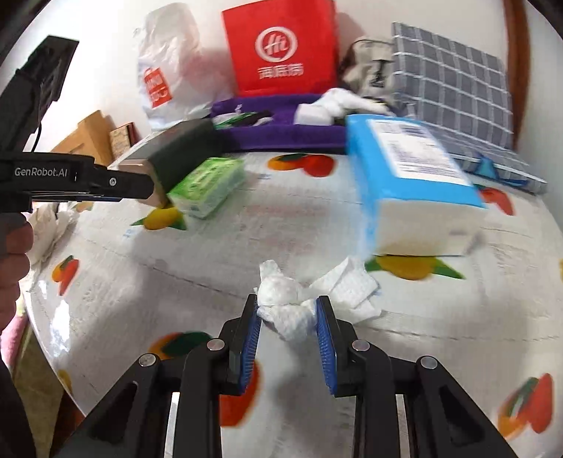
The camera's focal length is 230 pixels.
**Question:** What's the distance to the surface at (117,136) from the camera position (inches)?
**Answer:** Looks like 28.8 inches.

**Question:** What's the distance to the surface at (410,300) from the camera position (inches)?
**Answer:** Looks like 5.1 inches.

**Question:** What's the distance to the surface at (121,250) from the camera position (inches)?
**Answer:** Looks like 7.9 inches.

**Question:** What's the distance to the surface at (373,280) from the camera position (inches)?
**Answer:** Looks like 5.5 inches.

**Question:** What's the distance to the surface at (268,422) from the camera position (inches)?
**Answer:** Looks like 3.6 inches.

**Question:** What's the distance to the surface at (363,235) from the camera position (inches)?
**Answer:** Looks like 7.0 inches.

